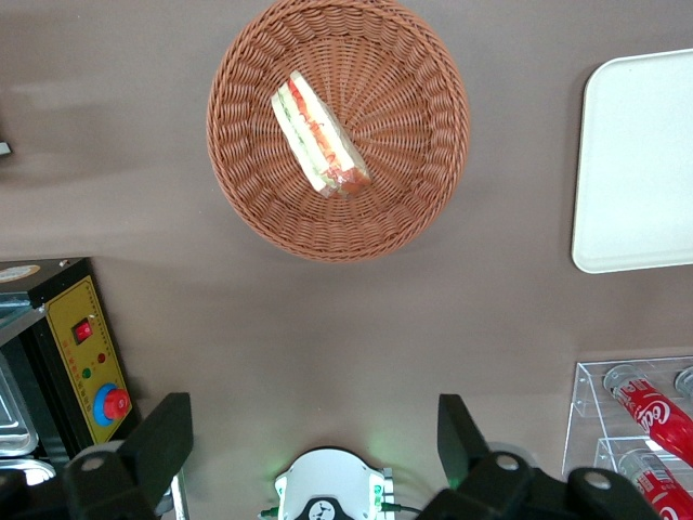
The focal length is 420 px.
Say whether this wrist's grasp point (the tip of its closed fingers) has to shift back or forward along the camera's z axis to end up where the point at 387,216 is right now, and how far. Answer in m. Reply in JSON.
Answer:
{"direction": "forward", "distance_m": 0.369}

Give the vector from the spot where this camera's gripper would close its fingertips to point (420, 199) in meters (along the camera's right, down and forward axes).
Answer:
(0.098, -0.132, 0.347)

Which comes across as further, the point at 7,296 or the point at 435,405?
the point at 435,405

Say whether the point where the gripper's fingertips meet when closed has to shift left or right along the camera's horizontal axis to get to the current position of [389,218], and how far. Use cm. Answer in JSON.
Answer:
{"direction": "right", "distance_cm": 6.2}

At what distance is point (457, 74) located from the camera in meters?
0.44

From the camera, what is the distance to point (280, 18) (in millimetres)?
426

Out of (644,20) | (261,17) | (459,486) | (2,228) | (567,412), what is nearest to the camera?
(459,486)

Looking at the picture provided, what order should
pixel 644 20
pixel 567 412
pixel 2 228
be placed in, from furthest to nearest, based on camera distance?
pixel 567 412 > pixel 2 228 > pixel 644 20

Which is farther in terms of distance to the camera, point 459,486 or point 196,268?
point 196,268

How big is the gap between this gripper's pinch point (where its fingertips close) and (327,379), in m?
0.50

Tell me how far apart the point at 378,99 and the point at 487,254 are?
0.25 meters

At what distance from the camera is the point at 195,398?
2.200 ft

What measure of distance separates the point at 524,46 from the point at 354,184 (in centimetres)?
25.8

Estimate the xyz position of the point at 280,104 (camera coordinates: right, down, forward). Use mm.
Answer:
(-76, -179, 465)

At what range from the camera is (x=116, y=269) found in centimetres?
59.0

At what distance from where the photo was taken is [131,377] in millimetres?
658

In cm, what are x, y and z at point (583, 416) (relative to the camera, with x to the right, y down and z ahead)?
(37.2, 24.0, 66.5)

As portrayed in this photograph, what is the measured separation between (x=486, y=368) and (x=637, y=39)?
0.46 metres

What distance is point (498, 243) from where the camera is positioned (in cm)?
56.5

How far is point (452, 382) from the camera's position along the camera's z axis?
25.53 inches

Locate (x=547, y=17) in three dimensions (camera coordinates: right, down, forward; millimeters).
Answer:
(221, -277, 466)

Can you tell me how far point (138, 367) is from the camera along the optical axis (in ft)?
2.13

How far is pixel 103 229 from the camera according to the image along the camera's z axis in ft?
1.87

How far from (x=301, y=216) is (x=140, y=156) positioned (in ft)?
0.72

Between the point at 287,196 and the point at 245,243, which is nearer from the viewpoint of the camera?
the point at 287,196

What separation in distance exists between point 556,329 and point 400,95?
15.71 inches

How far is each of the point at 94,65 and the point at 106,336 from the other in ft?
1.19
